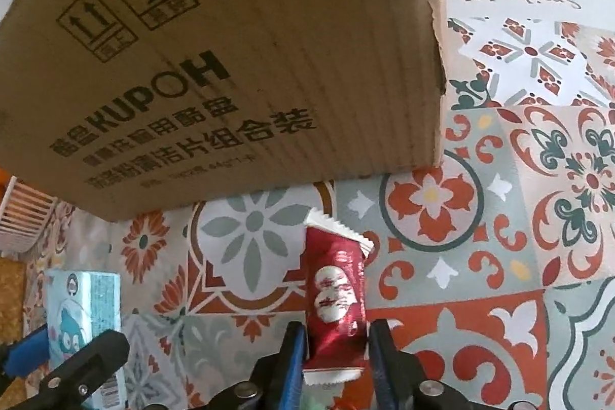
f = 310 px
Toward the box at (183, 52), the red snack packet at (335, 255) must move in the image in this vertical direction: up.
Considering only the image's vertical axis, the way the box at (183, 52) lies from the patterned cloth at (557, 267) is up.
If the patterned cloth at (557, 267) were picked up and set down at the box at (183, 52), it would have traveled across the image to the left.
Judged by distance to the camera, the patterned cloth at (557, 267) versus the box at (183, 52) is farther.
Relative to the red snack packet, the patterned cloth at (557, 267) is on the right in the image.
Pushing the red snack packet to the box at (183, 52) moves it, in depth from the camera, closer
